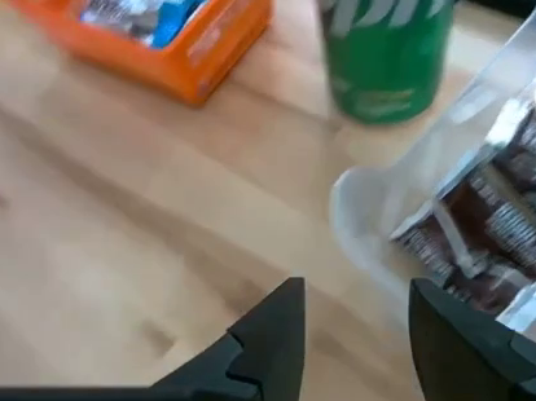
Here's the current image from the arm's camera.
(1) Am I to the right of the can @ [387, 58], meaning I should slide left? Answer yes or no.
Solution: No.
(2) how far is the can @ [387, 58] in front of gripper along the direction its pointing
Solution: 4.4 inches.
